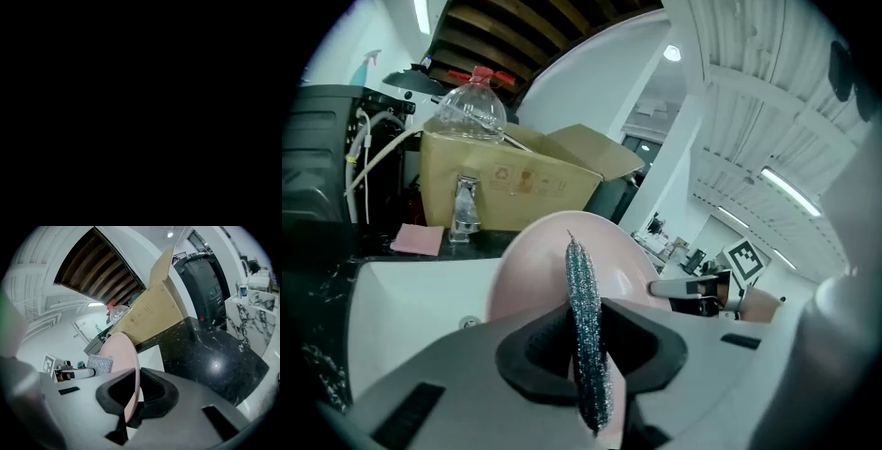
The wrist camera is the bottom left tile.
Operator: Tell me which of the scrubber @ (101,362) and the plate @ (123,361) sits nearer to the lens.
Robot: The plate.
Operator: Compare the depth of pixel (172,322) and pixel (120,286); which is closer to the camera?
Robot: Pixel (172,322).
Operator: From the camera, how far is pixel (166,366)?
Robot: ~238mm.
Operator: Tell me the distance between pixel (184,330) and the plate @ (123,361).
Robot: ~353mm.
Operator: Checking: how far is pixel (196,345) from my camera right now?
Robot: ~218mm.
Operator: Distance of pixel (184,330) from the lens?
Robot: ~334mm.
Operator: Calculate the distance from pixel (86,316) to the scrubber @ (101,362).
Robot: ~3330mm.
